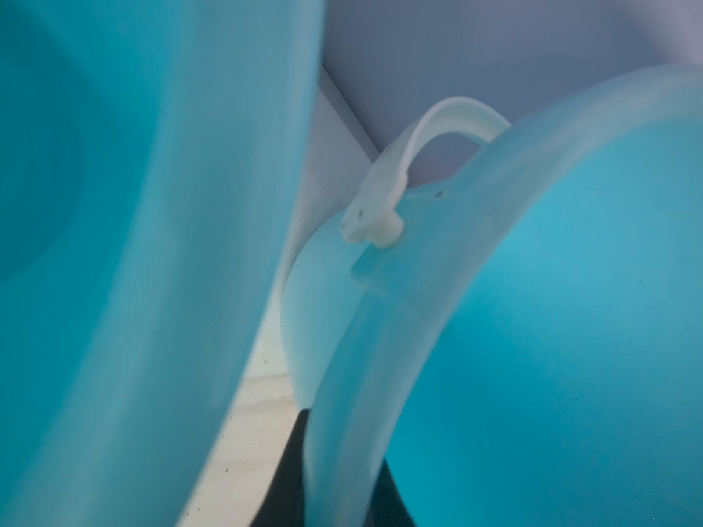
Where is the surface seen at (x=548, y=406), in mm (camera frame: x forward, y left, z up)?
(178, -113, -77)

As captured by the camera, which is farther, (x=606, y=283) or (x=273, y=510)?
(x=606, y=283)

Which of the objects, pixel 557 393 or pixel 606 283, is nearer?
pixel 606 283

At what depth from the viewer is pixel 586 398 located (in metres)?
0.171

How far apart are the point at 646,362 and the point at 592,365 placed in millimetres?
21

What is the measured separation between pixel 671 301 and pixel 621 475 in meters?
0.089

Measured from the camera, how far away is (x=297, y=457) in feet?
0.237

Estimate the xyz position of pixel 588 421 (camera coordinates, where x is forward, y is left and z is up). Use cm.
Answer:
(17.0, -12.9, -8.1)

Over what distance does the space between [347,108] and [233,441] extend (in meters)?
0.259

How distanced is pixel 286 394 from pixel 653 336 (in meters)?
0.230

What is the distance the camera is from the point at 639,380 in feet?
0.524

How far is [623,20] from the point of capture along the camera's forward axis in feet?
0.412

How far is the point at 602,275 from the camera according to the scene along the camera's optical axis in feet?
0.501

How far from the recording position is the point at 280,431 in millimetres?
242

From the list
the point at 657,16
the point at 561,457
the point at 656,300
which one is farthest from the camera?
the point at 561,457

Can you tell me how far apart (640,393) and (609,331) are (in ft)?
0.106

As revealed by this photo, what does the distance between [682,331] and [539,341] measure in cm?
5.7

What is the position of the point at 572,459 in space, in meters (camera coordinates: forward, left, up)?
(0.169, -0.121, -0.101)

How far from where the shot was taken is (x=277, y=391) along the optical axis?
0.236 metres

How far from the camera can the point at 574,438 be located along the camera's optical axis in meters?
0.171

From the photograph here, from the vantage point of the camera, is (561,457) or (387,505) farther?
(561,457)

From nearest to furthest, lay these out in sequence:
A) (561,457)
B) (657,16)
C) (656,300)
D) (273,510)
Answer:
(273,510) → (657,16) → (656,300) → (561,457)

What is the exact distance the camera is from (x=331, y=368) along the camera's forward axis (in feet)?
0.247
